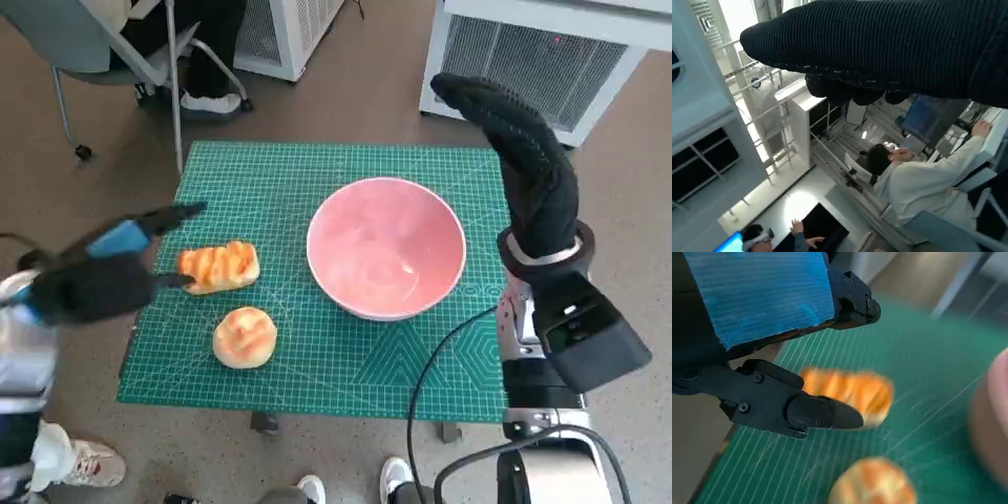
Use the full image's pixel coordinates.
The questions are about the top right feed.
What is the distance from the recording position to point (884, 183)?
1.149m
